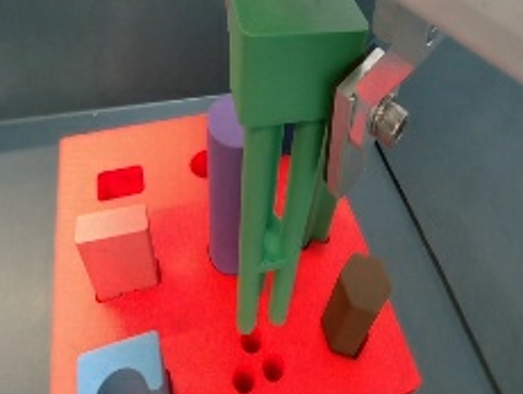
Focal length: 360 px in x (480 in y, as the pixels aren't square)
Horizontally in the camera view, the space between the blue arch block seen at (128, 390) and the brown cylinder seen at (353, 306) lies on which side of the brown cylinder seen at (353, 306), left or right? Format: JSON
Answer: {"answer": "left"}
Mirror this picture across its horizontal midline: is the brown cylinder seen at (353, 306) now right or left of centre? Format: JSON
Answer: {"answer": "right"}
